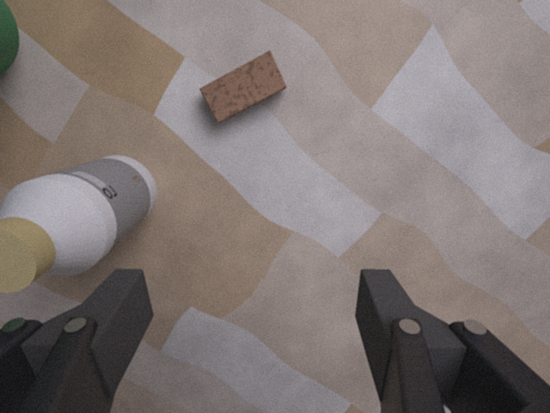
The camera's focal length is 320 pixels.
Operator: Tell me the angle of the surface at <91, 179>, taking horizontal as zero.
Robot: 90°.
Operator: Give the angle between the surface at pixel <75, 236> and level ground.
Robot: 59°.
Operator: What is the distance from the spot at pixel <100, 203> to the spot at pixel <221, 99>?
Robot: 3.8 inches.
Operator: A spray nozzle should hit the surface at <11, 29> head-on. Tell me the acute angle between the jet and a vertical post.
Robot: 74°.
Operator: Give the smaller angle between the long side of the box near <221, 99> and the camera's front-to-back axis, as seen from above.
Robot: 69°.
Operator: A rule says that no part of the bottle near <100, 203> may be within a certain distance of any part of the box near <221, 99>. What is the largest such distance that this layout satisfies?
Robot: 2.6 inches.
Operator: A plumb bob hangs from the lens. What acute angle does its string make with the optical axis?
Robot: 17°.
